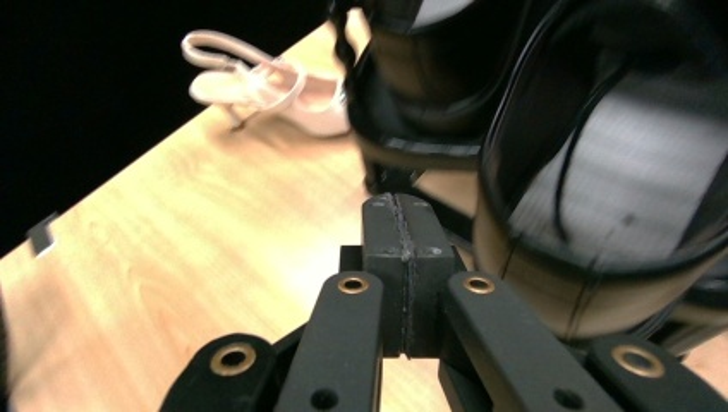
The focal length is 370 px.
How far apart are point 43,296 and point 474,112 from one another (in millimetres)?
434

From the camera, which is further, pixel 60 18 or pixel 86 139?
pixel 86 139

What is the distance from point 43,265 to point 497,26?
18.78 inches

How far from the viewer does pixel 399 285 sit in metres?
0.082

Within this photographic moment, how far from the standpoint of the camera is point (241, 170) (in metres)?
0.419

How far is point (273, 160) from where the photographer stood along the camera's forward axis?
1.374ft

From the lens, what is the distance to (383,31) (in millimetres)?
174

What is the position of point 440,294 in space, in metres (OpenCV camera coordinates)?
(0.016, 0.019, 0.079)

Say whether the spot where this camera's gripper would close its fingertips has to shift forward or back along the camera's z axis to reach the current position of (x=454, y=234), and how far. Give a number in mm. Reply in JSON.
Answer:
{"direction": "forward", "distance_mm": 200}

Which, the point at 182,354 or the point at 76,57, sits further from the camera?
the point at 76,57

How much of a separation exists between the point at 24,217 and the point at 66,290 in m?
0.196

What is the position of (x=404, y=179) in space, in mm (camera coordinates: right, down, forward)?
(39, -25, 354)

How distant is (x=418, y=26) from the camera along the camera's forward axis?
0.546ft

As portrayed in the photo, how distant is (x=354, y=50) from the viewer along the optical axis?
0.253m

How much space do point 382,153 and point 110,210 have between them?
344 millimetres

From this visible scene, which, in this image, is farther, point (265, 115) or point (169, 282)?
point (265, 115)

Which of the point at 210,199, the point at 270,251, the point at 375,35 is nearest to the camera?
the point at 375,35

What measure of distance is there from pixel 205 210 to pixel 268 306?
14.2 centimetres

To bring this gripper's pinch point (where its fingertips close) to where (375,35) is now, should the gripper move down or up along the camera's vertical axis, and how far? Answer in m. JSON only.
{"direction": "up", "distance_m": 0.089}

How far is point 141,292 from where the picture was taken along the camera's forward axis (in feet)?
1.138

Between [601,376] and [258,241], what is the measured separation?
33.2 centimetres

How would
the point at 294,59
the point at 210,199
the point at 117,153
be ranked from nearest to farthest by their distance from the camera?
the point at 210,199 < the point at 294,59 < the point at 117,153

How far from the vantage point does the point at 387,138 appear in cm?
25.2

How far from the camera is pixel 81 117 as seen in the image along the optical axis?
1.975 ft

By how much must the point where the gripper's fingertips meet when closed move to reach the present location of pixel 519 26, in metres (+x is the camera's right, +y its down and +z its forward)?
(0.072, -0.099, 0.080)

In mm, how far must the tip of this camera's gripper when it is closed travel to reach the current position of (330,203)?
259

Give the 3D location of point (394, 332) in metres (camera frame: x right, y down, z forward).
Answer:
(0.007, 0.028, 0.084)
